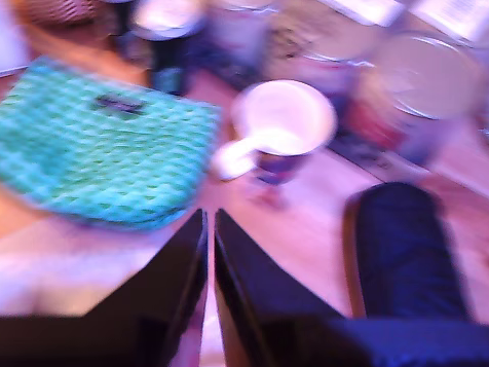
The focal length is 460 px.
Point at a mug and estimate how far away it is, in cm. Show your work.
Position in the image: (284, 118)
Endpoints: (261, 179), (297, 82)
Size in the image = √((297 − 261)² + (179 − 82)²) = 103 px
Real size ≈ 10.2 cm
Distance = focal length × real size / size in the image = 460 × 10.2 / 103 = 45.6 cm
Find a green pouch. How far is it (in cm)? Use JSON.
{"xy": [97, 149], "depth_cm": 46.6}
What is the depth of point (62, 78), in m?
0.508
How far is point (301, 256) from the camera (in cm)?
44.2
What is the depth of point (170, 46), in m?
0.454
